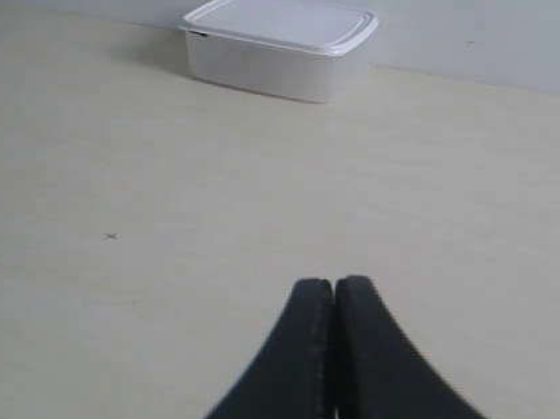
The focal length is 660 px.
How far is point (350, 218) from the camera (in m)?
0.49
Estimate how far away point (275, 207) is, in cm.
49.8
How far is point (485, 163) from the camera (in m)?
0.57
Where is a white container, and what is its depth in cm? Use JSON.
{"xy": [263, 43], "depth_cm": 64.0}
